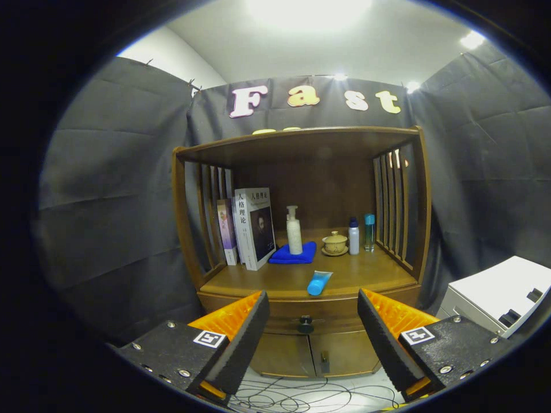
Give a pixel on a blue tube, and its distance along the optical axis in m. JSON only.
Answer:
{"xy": [318, 283], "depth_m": 0.351}

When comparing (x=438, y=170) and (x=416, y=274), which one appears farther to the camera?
(x=438, y=170)

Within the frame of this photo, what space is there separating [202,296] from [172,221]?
0.72 m

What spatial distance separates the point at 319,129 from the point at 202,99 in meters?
1.42

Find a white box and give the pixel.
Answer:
(502,292)

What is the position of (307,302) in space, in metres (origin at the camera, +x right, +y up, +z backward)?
(0.059, -0.225, -0.336)

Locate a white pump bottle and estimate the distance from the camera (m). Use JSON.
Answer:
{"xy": [294, 230], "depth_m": 0.593}

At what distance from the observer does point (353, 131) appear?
309mm

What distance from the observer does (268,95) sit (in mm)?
1237

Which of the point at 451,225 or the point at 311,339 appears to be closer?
the point at 311,339

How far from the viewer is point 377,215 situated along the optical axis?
1.956 feet

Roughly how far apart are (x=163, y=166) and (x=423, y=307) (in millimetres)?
2097

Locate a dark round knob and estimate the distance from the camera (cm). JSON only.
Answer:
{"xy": [305, 324], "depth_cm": 31.1}

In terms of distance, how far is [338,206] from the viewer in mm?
666

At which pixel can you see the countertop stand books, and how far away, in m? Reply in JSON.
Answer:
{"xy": [252, 226], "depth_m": 0.528}

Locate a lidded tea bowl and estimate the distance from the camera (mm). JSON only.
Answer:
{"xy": [334, 242], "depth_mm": 546}

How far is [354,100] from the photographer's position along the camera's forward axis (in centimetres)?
113.2

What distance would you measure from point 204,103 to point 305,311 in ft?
5.34

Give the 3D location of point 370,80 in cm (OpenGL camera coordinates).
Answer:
(72.6, 126.7, -109.5)

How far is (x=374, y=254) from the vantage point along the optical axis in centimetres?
51.4

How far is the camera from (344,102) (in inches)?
45.16

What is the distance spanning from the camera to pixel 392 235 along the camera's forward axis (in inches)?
18.75

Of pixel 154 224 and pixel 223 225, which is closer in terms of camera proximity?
pixel 223 225
